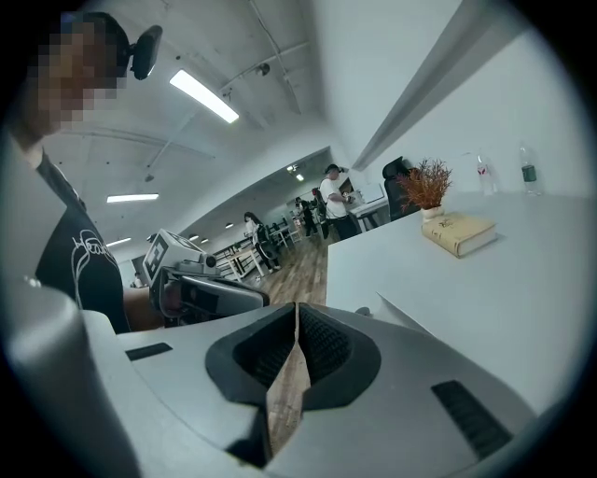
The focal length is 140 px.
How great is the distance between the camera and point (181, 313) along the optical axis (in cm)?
13.8

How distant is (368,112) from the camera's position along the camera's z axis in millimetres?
1021

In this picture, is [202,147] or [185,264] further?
[202,147]

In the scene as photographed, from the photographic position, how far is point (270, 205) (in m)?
4.626

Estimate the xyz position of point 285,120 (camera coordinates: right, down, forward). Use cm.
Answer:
(-26.7, -258.7, 263.2)

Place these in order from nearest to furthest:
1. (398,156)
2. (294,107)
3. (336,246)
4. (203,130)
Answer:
(336,246), (398,156), (203,130), (294,107)

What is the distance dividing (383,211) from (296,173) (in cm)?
320.9

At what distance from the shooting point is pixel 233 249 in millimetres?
3649

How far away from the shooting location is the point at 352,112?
133.0 centimetres

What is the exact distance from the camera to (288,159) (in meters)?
2.860

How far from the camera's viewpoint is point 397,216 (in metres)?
0.931

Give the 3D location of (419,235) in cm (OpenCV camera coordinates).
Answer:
(46.7, -0.4, 44.5)

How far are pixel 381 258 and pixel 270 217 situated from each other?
4514 millimetres

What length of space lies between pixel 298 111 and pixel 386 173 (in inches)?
96.76

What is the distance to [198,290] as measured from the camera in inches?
5.40

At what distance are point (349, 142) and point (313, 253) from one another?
2493mm

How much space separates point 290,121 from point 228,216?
3.425m

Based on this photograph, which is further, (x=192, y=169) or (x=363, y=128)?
(x=192, y=169)

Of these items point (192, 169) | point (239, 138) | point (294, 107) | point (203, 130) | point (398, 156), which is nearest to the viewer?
point (398, 156)

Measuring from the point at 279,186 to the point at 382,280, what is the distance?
4534 mm

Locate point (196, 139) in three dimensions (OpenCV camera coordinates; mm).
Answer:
(-2097, -2008, 2198)

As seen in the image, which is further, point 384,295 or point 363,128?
point 363,128

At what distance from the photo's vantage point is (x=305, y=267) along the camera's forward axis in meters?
2.814
